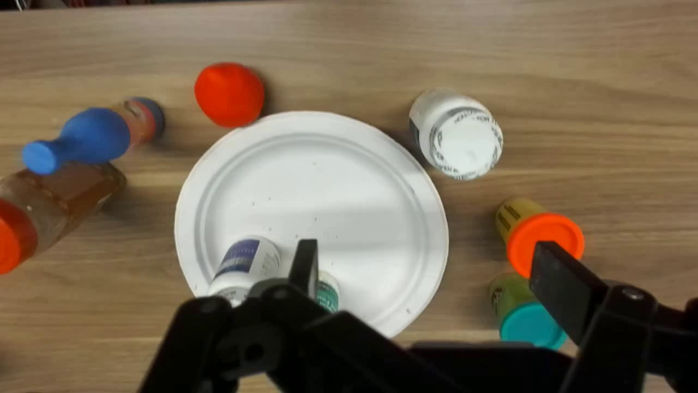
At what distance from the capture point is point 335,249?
34.6 cm

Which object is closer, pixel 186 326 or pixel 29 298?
pixel 186 326

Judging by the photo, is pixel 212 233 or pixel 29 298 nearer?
pixel 212 233

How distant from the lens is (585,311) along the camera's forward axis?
12.5 centimetres

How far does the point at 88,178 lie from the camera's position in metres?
0.29

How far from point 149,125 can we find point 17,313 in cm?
24.6

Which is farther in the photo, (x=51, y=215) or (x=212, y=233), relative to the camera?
(x=212, y=233)

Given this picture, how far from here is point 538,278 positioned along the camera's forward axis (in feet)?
0.51

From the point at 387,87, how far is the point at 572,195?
17.4 centimetres

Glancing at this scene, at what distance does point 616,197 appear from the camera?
1.064 ft

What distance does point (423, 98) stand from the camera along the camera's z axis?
282mm

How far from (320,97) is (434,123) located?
10.3 centimetres

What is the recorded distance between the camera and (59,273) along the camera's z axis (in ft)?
1.17

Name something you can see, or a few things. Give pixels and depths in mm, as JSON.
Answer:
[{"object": "orange plushie", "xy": [229, 94], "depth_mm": 258}]

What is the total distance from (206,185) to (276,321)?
0.23 m

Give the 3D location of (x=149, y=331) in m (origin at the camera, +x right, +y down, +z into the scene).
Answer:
(-0.192, 0.125, 0.381)

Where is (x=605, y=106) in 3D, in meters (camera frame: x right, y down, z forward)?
(0.189, -0.069, 0.297)

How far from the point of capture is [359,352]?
0.09m
